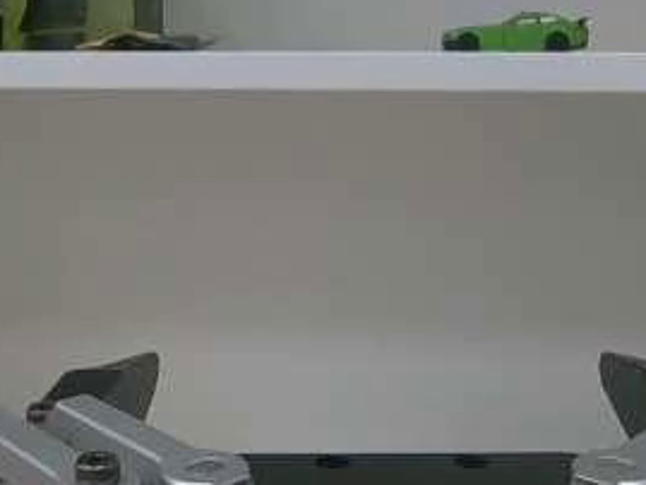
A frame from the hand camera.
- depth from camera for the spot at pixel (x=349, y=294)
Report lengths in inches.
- 27.9 inches
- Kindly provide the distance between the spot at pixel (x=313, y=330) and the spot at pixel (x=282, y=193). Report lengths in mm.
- 105 millimeters
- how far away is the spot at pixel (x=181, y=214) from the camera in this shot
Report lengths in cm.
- 71.4 centimeters
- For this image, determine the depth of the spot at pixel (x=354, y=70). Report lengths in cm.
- 44.0 centimeters
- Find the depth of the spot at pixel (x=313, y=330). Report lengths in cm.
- 71.7 centimeters
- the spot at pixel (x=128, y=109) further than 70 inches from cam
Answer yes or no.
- no
